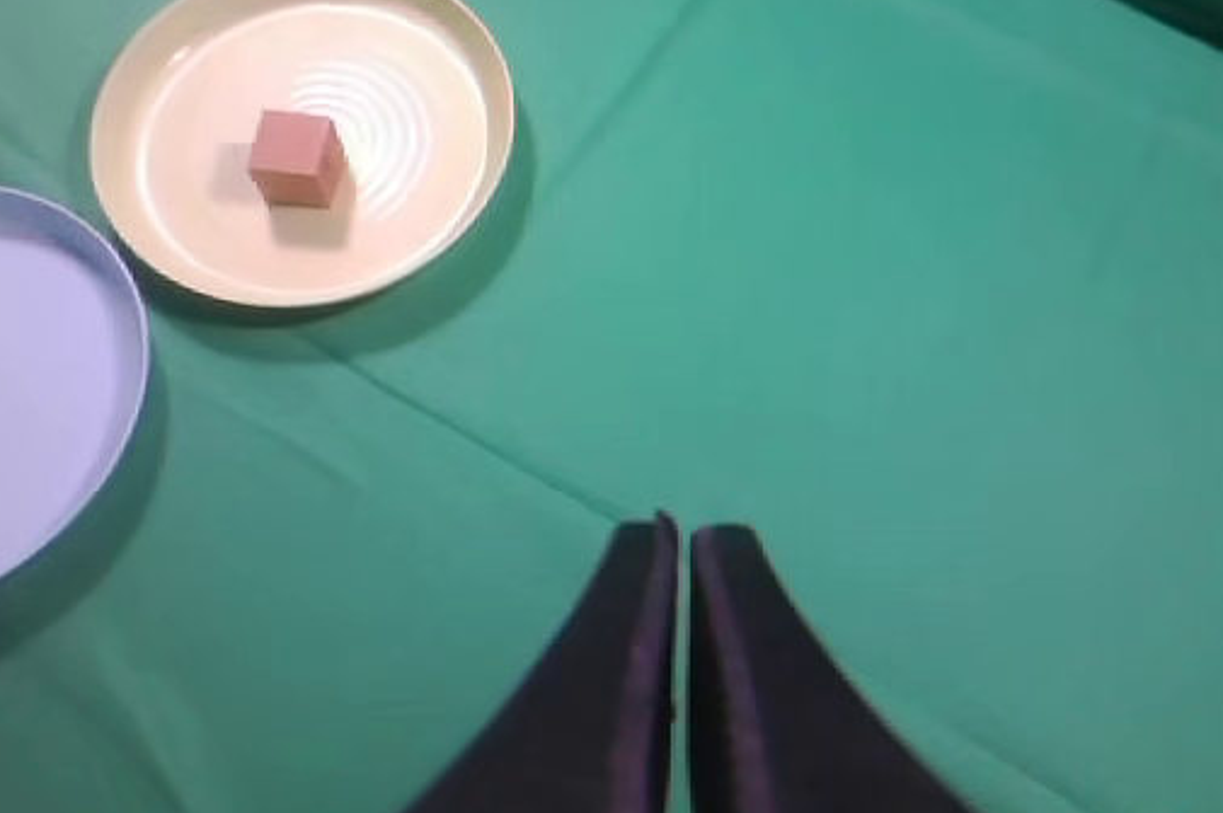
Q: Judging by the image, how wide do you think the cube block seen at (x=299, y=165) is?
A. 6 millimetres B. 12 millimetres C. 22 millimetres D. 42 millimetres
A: D
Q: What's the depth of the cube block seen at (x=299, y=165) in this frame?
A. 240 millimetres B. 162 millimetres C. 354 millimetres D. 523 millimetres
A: D
